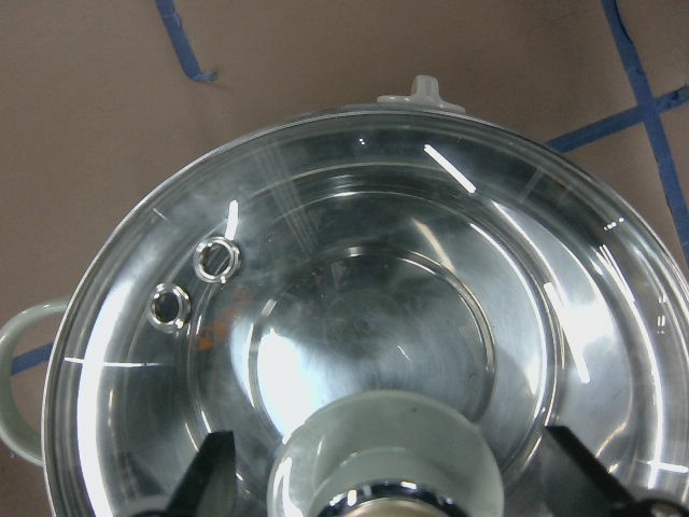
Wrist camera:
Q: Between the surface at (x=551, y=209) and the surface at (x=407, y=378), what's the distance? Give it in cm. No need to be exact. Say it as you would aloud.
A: twelve centimetres
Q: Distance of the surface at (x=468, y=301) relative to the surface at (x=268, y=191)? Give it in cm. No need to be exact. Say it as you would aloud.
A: twelve centimetres
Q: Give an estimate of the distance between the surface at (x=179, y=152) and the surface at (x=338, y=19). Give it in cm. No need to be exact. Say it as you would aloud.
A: twelve centimetres
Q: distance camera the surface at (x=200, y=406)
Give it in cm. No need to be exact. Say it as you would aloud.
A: twenty-three centimetres
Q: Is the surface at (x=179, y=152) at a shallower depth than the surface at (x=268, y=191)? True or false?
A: false
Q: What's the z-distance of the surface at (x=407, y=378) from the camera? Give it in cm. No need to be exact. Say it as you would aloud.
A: twenty-six centimetres
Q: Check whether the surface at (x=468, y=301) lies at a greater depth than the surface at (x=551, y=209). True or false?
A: true
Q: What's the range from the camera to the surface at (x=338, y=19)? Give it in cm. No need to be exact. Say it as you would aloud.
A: twenty-nine centimetres
